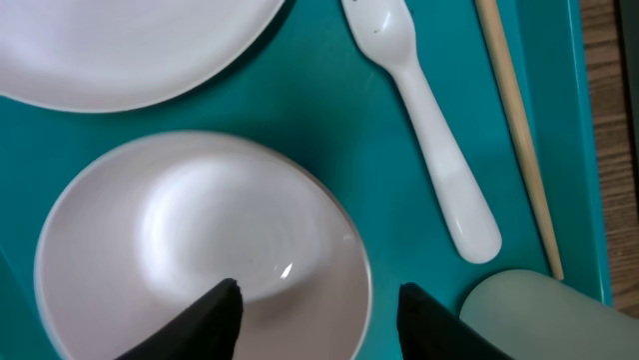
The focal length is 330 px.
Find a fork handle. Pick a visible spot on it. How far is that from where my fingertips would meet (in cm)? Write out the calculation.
Where the fingertips would meet: at (317, 296), depth ≈ 9.5 cm
Fork handle: at (473, 229), depth ≈ 15.7 cm
Ahead = object depth - fingertip depth = 15.7 - 9.5 = 6.2 cm
Right of the fingertips ≈ 7.5 cm
Down from the fingertips ≈ -1.0 cm
Straight-line distance = sqrt(ahead^2 + right^2 + down^2) = sqrt(6.2^2 + 7.5^2 + (-1.0)^2) = 9.8 cm
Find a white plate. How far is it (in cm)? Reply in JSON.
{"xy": [98, 55], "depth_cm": 14.2}
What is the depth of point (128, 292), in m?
0.150
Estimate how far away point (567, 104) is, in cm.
14.1
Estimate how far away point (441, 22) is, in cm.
14.4
